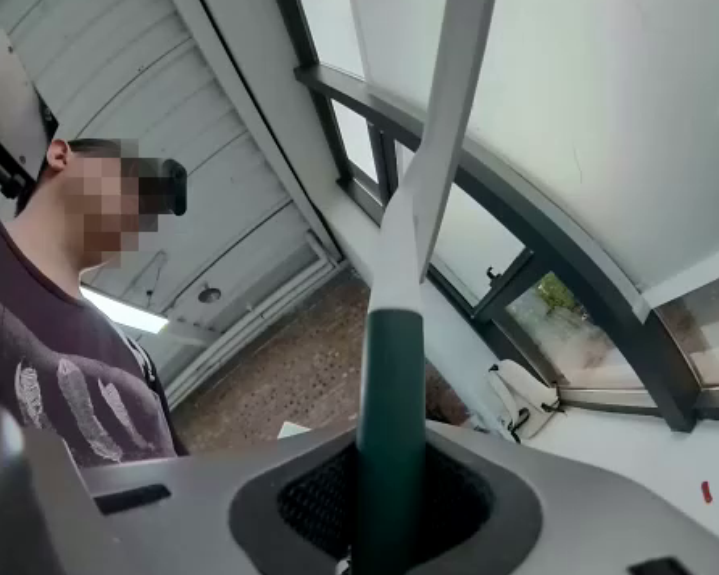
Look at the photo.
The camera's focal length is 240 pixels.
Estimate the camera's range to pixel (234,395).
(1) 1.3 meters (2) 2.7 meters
(2) 2.7 meters
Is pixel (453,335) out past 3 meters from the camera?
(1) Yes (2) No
(2) No
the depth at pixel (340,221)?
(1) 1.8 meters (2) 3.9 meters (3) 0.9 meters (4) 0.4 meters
(1) 1.8 meters
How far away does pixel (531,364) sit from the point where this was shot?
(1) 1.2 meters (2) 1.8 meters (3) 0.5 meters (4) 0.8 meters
(1) 1.2 meters
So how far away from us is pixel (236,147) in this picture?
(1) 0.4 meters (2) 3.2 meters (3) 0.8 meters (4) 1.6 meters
(4) 1.6 meters
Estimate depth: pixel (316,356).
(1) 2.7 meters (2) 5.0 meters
(1) 2.7 meters
